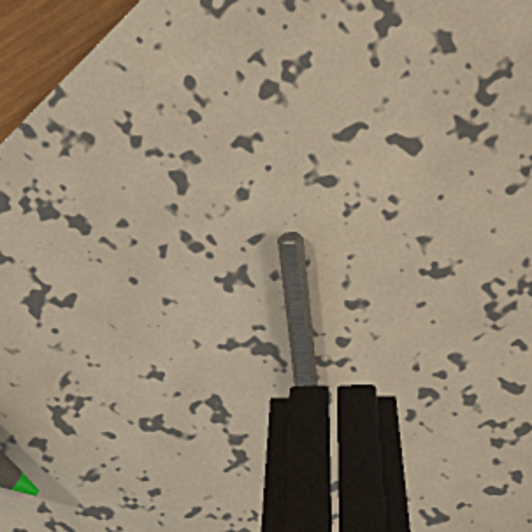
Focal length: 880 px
Looking at this photo, what's the depth of the driver bit @ [297, 308]?
20.7 cm.
Is point [141, 113] on the left or right of the gripper as seen in the photo?
Left.
Work out how far the gripper fingertips are from point [499, 37].
9.3 cm.
If I wanted my jaws lined up with the driver bit @ [297, 308], how far would I slide sideways?
Left: 0.7 cm.
